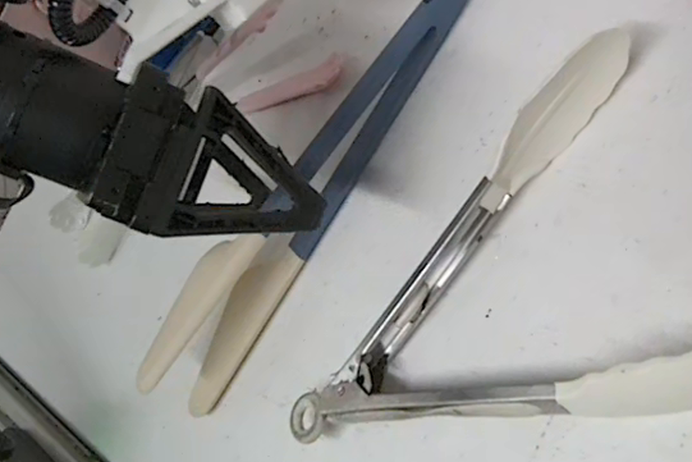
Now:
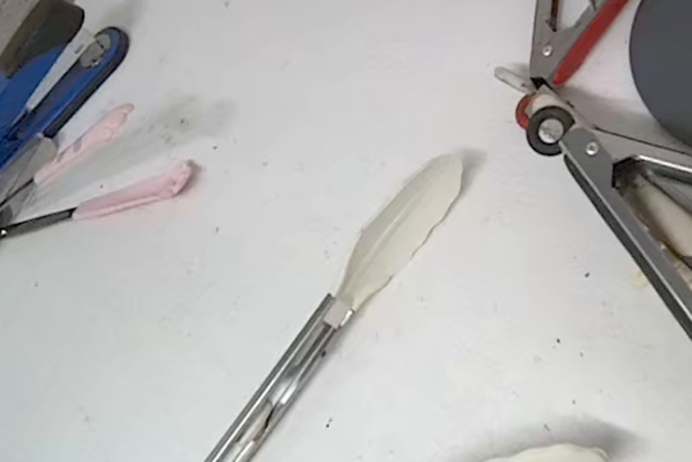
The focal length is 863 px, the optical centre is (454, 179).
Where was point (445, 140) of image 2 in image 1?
[610, 14]
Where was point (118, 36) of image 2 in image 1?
out of view
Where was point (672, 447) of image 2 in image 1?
out of view
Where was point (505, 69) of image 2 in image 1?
out of view
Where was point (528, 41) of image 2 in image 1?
out of view
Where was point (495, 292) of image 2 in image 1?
[666, 176]
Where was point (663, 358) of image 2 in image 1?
out of view
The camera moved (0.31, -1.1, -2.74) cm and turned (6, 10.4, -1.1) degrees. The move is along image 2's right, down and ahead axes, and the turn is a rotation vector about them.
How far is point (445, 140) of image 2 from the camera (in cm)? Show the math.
In image 1: (610, 14)
Lens distortion: small, but non-square pixels can throw off triangulation
Estimated depth ≈ 48.5 cm
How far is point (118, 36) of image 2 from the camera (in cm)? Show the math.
In image 1: out of view, so can't triangulate
Estimated depth ≈ 65.0 cm
